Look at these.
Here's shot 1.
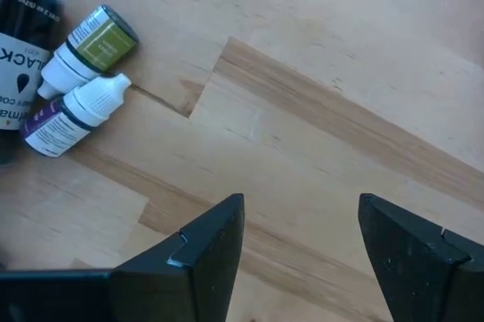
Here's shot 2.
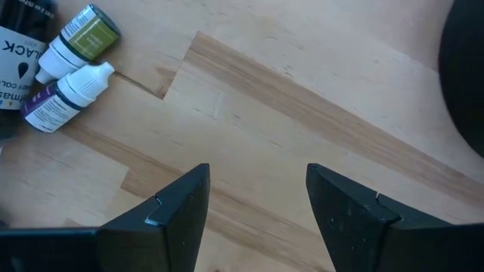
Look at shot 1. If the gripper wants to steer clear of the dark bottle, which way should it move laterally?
right
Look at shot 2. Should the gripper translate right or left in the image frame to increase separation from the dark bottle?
right
